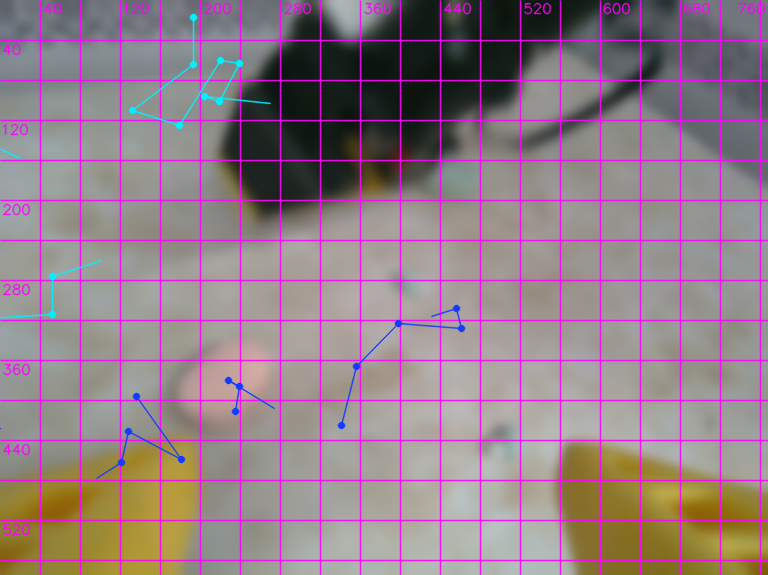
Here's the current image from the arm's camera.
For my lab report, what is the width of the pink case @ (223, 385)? 5.8 cm.
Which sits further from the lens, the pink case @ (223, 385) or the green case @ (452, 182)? The green case.
